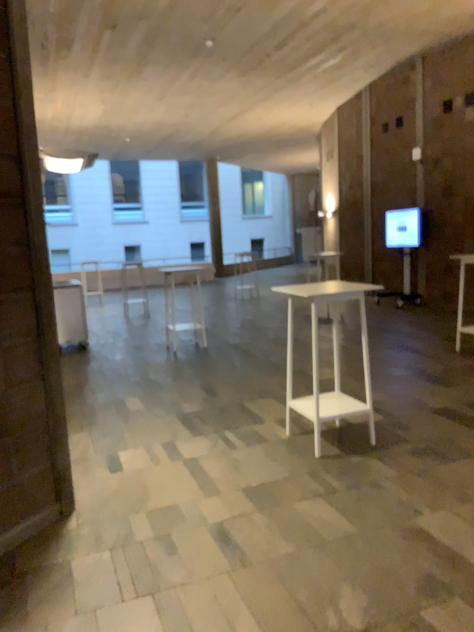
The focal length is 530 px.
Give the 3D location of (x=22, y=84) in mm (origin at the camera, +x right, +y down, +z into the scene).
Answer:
(-1159, -1220, 2881)

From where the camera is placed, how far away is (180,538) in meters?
2.83

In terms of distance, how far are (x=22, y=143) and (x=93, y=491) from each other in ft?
7.09

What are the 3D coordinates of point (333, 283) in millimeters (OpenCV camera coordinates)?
(731, -189, 3992)

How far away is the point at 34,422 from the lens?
9.90ft

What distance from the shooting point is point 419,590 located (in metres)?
2.29

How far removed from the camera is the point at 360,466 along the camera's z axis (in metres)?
3.57

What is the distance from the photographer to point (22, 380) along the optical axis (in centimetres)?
293

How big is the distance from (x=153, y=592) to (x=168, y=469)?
51.1 inches

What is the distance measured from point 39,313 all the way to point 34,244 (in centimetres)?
38

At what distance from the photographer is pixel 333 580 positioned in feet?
7.89

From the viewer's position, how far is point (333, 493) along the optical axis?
10.6ft

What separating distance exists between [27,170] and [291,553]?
2.43m

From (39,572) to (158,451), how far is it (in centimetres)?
145

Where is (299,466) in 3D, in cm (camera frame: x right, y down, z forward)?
(43, 108, 363)

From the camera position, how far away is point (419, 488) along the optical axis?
3.21 meters

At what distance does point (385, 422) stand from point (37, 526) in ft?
8.88

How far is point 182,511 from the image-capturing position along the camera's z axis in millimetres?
3113
